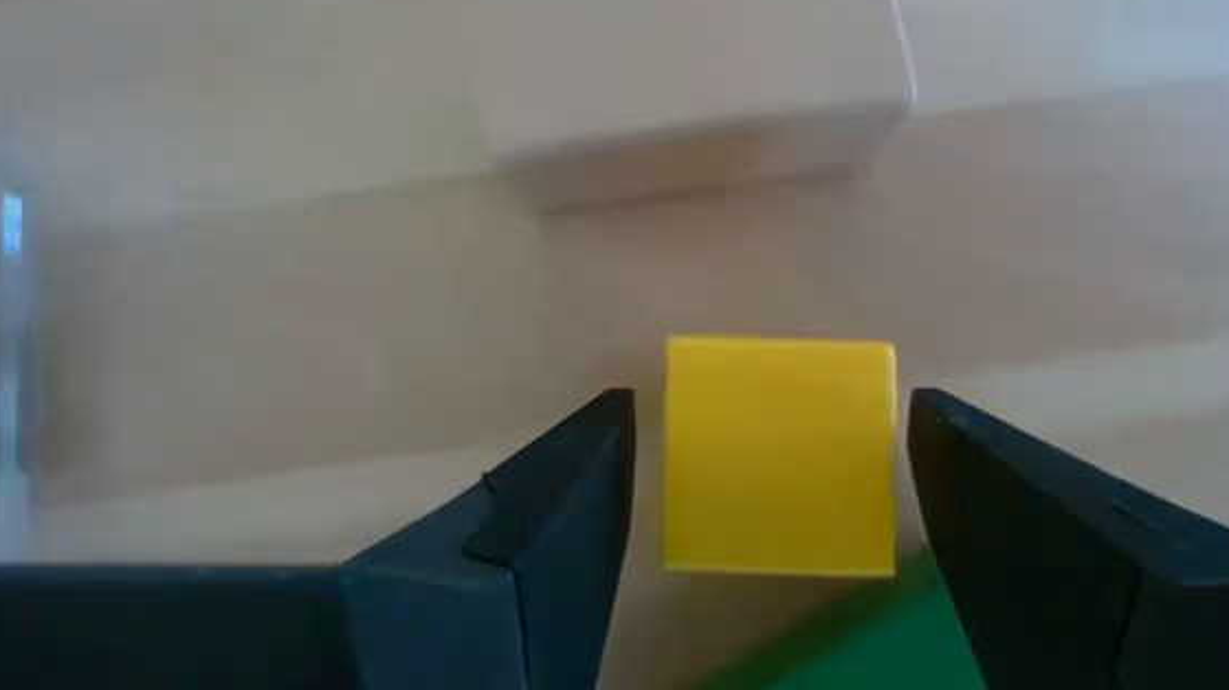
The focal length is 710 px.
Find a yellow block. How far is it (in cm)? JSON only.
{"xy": [779, 453], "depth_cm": 9.4}
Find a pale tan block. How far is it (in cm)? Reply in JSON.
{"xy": [691, 86], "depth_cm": 10.1}
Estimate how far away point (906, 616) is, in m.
0.111
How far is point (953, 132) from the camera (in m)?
0.129
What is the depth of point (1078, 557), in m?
0.061
